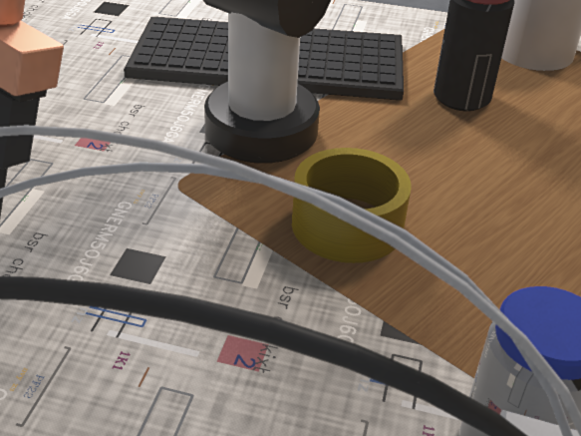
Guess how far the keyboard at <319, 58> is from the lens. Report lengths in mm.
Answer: around 891 mm
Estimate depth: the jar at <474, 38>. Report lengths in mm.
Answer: around 792 mm
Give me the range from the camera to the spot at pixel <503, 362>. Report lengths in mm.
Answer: around 452 mm
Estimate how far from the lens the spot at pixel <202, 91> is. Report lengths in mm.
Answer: around 860 mm
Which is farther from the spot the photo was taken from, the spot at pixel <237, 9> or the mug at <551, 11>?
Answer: the mug at <551, 11>
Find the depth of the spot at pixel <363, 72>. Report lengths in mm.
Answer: around 871 mm
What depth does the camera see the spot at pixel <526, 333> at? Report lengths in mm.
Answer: around 444 mm
